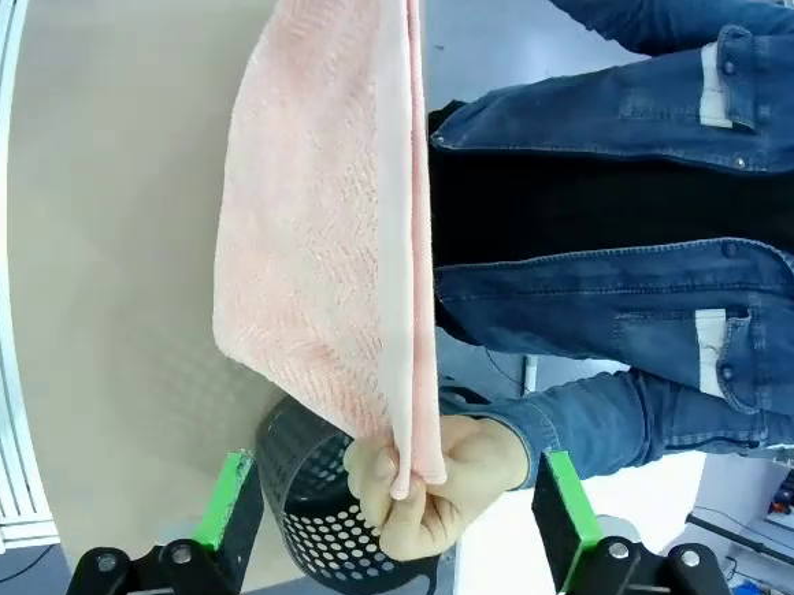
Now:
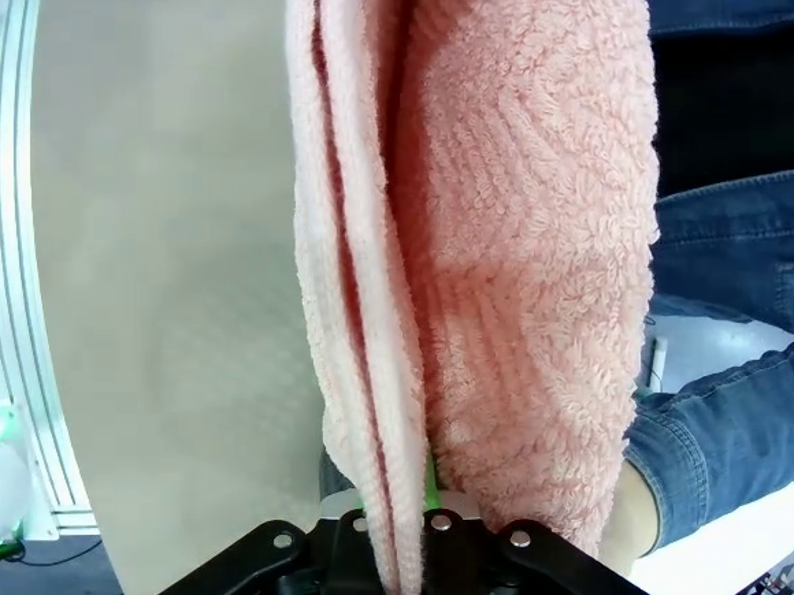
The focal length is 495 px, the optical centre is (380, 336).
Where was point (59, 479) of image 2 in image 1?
[5, 490]
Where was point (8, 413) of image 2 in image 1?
out of view
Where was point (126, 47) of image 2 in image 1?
[99, 85]
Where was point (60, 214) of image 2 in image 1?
[34, 229]
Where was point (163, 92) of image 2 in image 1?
[129, 128]
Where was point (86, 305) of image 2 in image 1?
[54, 312]
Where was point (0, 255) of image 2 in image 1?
out of view
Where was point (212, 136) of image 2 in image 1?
[169, 168]
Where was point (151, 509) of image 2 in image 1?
[106, 503]
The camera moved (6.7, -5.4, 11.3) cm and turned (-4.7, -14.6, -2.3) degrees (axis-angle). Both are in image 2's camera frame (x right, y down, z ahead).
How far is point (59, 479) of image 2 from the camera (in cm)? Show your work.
Match in image 1: (5, 490)
Lens distortion: too large to triangulate
Estimated depth ≈ 63.8 cm
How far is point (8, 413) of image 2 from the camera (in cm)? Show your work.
Match in image 1: out of view, so can't triangulate
Estimated depth ≈ 58.9 cm
